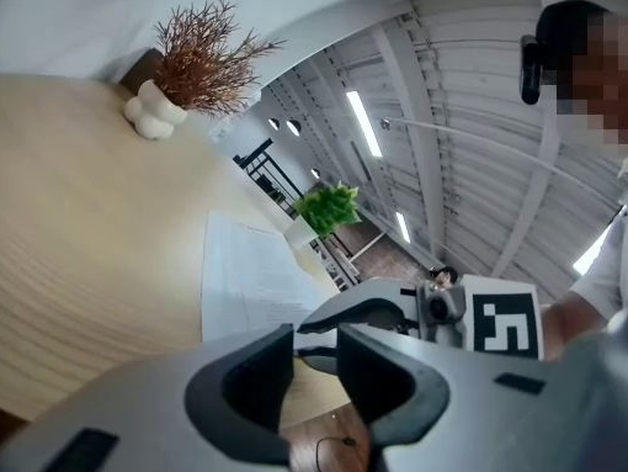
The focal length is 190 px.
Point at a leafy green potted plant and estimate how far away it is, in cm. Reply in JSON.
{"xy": [325, 208], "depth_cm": 63.2}
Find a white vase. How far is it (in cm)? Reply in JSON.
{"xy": [301, 233], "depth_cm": 63.7}
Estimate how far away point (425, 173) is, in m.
2.55
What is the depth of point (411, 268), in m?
4.09
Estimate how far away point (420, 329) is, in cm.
13.8
